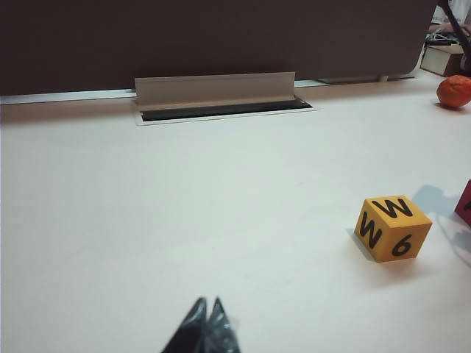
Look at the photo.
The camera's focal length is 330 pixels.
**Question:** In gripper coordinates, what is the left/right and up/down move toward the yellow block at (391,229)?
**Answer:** right 6.2 in / down 5.0 in

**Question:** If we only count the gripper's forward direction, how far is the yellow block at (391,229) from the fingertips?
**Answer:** about 8.0 in

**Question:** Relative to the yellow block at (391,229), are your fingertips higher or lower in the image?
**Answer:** lower

